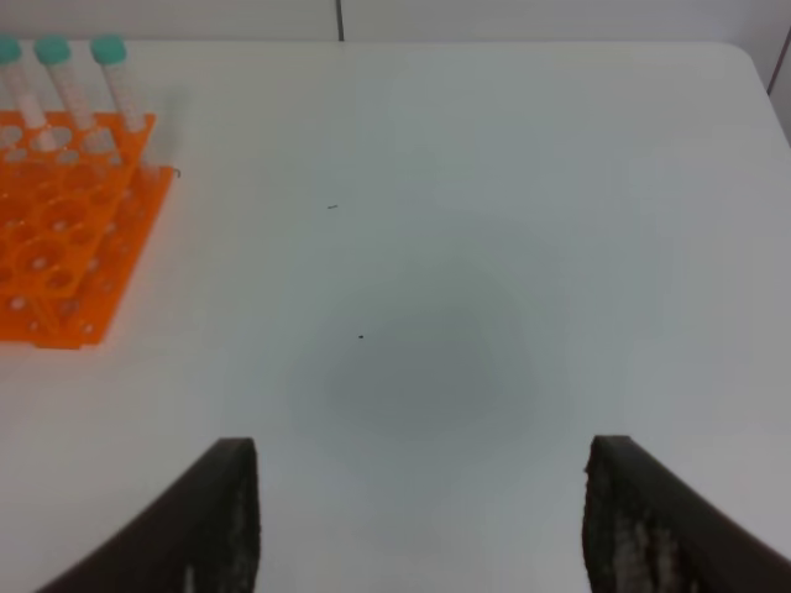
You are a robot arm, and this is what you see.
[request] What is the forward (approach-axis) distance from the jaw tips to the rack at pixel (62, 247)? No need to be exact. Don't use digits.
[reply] thirty-two centimetres
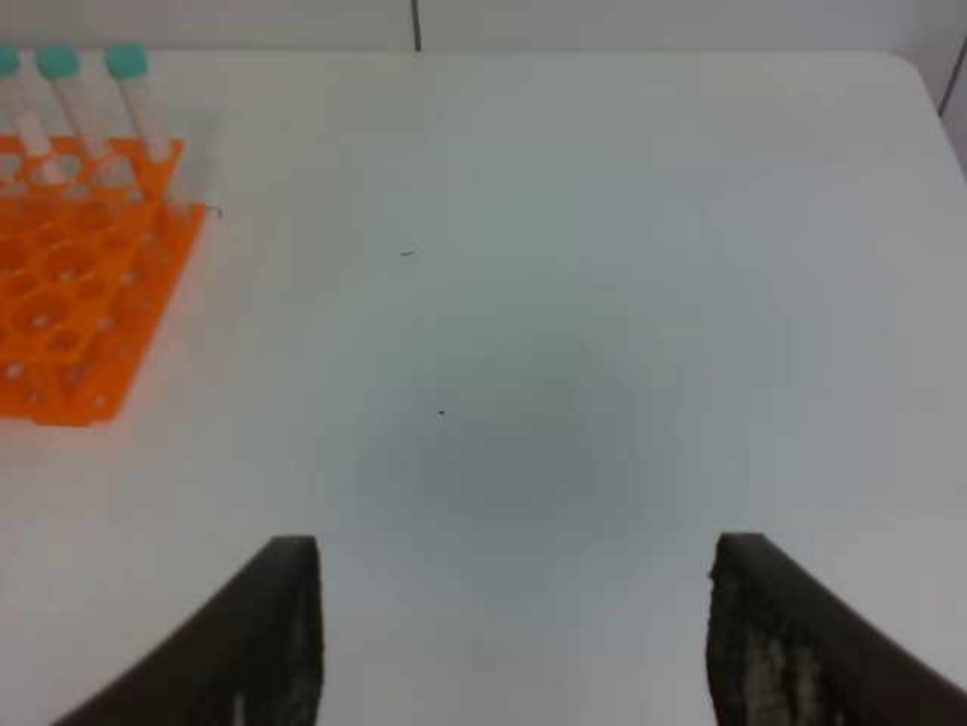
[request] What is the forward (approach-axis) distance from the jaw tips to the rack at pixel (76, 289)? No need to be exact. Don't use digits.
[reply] thirty-three centimetres
